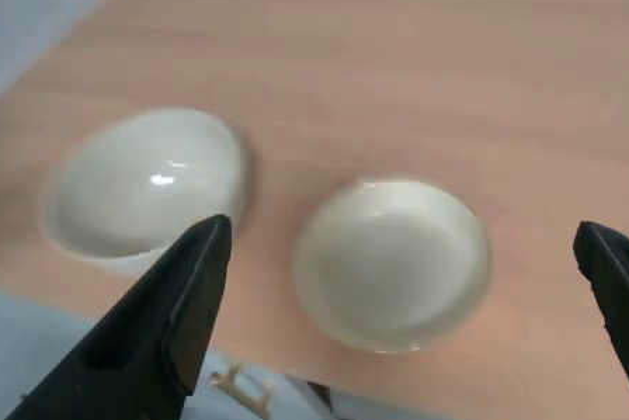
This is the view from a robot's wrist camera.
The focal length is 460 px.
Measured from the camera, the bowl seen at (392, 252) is 34.9cm away.
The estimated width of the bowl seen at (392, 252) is 14.7cm.
